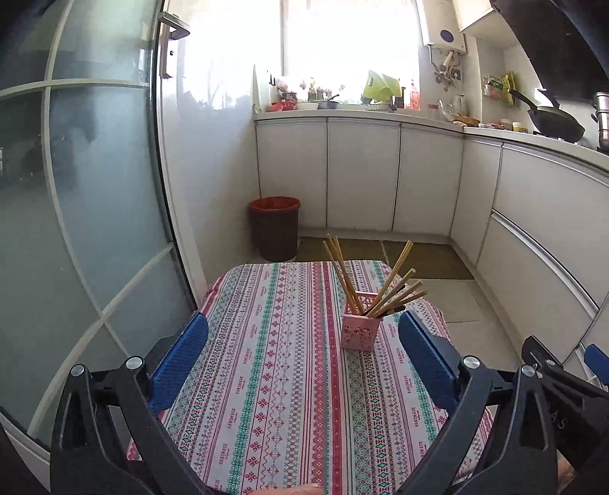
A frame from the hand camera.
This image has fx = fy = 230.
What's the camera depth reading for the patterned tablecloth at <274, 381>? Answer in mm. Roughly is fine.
383

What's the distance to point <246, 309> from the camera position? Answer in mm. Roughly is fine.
564

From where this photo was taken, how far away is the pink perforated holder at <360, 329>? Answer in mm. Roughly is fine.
411

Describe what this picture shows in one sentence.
A gripper with blue pads faces a table with a patterned cloth, on which a pink holder full of wooden sticks stands, in a kitchen with white cabinets.

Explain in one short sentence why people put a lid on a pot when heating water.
A lid traps heat, so the water boils faster.

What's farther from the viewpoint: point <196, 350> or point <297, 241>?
point <297, 241>

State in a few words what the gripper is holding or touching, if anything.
Nothing, it's open and empty

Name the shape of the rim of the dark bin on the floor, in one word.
Round

